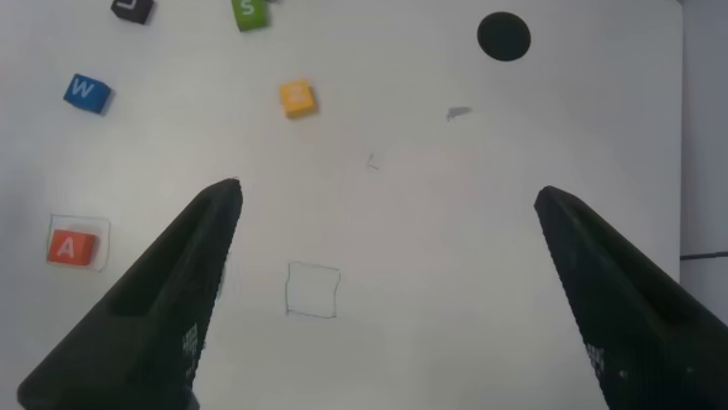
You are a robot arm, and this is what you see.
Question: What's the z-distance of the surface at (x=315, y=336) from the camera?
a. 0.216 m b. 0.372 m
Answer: b

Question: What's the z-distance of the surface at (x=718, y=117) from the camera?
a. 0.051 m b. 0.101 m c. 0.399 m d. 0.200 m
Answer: c

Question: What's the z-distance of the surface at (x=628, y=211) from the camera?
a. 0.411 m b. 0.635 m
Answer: a

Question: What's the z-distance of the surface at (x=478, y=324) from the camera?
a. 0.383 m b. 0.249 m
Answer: a

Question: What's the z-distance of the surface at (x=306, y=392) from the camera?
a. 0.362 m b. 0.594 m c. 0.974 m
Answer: a

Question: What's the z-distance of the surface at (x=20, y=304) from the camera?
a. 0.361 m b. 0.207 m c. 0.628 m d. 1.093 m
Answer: a

